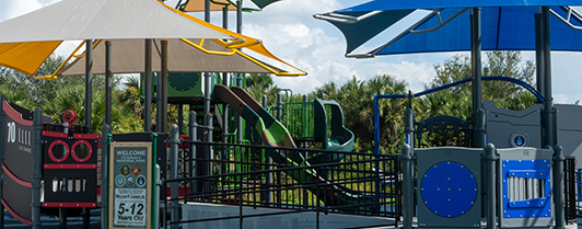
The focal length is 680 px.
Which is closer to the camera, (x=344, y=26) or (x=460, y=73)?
(x=344, y=26)

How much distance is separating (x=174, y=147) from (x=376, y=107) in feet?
17.7

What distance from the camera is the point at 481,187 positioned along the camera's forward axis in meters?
8.54

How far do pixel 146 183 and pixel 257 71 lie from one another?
23.9 ft

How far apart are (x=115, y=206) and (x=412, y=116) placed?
5401 millimetres

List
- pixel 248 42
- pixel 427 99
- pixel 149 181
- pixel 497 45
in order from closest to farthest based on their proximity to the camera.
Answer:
pixel 149 181 → pixel 248 42 → pixel 497 45 → pixel 427 99

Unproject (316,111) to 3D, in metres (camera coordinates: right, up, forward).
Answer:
(0.49, 0.06, 12.93)

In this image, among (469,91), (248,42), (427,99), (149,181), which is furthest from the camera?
(469,91)

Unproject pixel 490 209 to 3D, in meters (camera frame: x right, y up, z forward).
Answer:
(2.48, -1.18, 8.48)

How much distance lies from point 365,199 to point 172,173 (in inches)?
106

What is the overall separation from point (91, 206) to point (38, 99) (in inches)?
1677

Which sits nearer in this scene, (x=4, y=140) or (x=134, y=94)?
(x=4, y=140)

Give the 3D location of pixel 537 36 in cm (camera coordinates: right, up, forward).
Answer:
(396, 125, 1092)

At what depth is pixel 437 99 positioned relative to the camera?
22.9 meters

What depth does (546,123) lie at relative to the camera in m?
10.3

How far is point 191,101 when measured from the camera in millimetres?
14867

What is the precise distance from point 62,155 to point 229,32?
306 cm

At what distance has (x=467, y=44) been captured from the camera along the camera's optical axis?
15.6 metres

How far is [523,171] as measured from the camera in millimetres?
8700

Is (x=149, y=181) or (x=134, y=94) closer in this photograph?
(x=149, y=181)

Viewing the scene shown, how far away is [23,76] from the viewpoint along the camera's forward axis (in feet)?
178

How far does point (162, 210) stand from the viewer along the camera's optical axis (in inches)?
396

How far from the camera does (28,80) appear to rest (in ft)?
177
